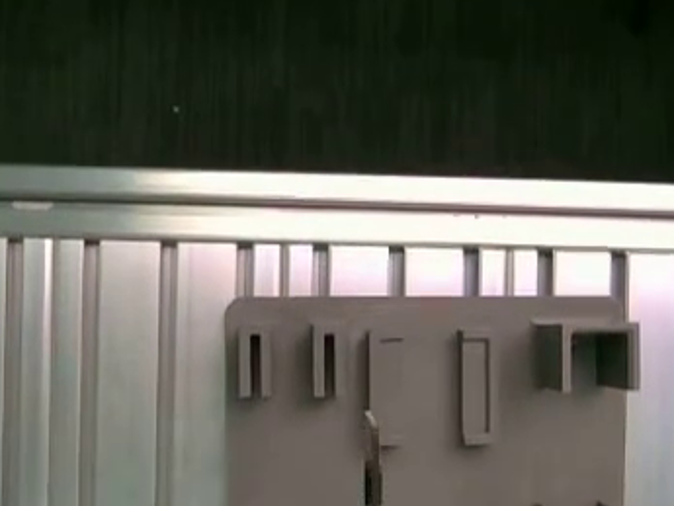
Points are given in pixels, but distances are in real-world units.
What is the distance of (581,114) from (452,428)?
38.42 inches

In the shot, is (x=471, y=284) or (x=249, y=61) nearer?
(x=471, y=284)

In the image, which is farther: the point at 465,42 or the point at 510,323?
the point at 465,42

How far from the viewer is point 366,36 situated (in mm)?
1248

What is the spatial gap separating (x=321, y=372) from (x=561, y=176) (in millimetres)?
967

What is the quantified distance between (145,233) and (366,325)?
0.12 meters

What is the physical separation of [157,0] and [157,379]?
0.97 metres

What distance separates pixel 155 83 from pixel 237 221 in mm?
882

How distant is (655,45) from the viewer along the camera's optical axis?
127.9 centimetres

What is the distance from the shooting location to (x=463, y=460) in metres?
0.39

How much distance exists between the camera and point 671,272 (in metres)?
0.42

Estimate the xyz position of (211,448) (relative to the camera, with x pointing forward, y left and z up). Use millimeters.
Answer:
(391, 64, -101)

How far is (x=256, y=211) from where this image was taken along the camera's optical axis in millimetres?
407

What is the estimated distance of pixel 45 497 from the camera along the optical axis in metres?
0.39

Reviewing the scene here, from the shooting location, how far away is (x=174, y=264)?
40.2 cm

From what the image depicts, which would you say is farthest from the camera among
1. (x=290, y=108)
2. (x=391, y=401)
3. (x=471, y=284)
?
(x=290, y=108)

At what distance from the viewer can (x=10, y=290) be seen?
1.300 feet

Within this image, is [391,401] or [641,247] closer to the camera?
[391,401]

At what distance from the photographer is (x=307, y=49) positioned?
4.069ft

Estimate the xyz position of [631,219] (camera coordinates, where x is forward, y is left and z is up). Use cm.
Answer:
(41.8, -15.7, 1.7)

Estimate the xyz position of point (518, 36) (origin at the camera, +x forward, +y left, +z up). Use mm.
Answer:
(1265, -286, 339)

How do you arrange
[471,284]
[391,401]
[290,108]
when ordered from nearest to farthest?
[391,401] → [471,284] → [290,108]

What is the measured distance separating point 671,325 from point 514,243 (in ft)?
0.31
